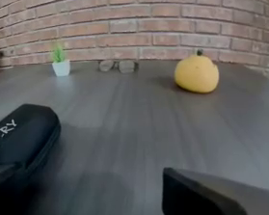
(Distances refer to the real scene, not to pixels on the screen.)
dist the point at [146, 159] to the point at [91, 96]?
18.6 cm
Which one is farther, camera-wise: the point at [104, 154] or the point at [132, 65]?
the point at [132, 65]
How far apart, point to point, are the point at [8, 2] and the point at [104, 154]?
90.6 cm
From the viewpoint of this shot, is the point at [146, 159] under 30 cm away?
yes
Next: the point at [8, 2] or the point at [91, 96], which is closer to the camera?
the point at [91, 96]
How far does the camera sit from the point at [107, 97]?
29.1 cm
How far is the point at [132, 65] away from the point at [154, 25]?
25.1 cm
